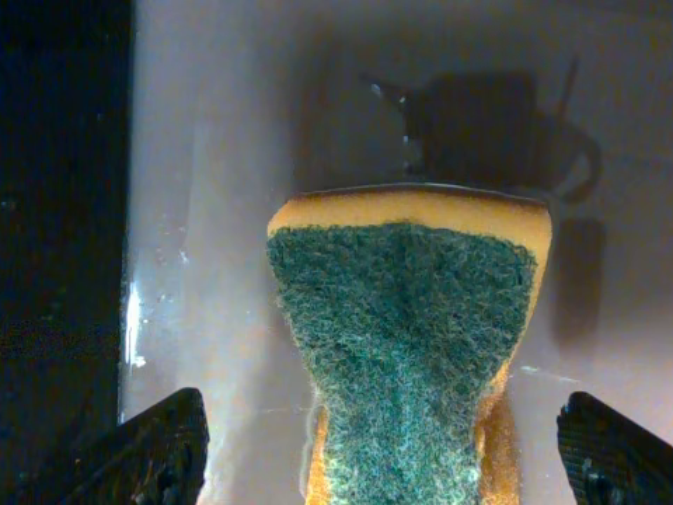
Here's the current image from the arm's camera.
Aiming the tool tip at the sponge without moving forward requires 0.6 cm right and 3.4 cm up.
